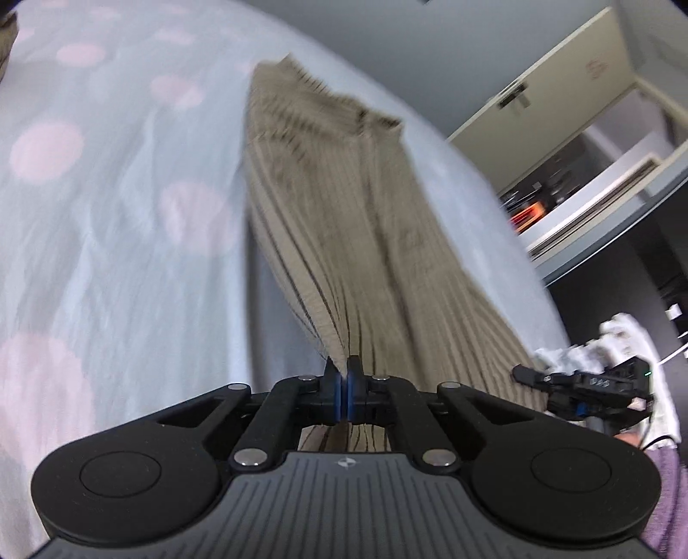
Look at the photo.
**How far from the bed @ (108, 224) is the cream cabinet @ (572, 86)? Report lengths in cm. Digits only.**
253

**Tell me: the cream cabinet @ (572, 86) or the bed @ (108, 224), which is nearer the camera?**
bed

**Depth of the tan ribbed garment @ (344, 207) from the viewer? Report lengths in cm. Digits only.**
33

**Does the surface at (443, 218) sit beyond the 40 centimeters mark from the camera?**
Yes

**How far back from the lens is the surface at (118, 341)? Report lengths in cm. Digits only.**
14

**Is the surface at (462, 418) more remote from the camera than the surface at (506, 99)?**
No

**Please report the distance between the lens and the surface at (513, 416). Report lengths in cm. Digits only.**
8

